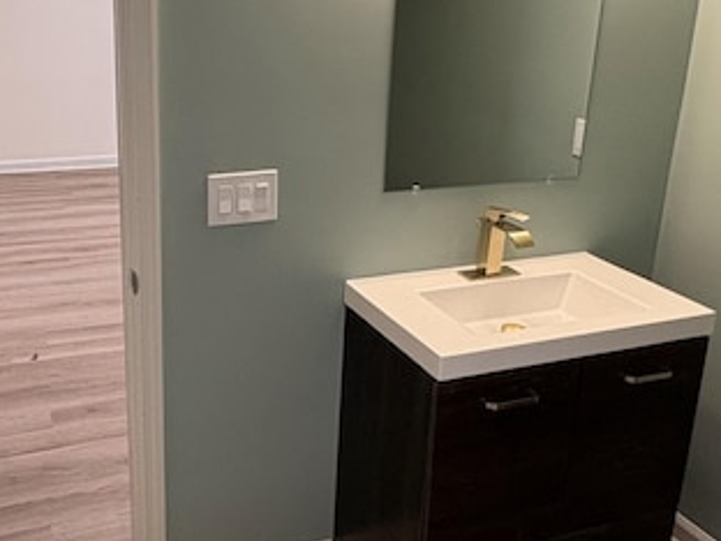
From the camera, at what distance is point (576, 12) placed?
221cm

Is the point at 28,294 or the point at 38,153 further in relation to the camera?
the point at 38,153

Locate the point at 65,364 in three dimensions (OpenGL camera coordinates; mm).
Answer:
(-1254, -396, -3556)

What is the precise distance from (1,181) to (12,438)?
389cm

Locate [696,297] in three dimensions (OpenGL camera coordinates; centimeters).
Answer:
(95, -7, -249)

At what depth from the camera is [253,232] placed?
2.01m

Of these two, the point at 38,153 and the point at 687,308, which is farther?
the point at 38,153

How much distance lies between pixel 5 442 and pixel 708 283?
2363mm

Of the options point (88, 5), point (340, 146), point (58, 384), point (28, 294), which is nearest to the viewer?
point (340, 146)

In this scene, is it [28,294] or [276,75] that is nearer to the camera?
[276,75]

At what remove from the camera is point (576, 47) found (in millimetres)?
2241

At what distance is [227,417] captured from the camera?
2151mm

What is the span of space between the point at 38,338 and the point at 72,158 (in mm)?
3398

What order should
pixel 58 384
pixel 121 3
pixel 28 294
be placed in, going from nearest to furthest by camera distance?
pixel 121 3
pixel 58 384
pixel 28 294

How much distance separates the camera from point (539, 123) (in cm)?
227

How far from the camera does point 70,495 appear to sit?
270cm

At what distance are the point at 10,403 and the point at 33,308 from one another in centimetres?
97

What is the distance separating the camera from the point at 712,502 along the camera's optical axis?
2.53 m

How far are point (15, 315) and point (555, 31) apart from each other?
2.94m

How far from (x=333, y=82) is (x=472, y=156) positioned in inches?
17.5

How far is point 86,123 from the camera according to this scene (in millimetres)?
6736

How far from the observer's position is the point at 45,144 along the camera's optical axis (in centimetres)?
666

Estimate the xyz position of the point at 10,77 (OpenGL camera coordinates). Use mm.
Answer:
(-2698, 1487, -6367)
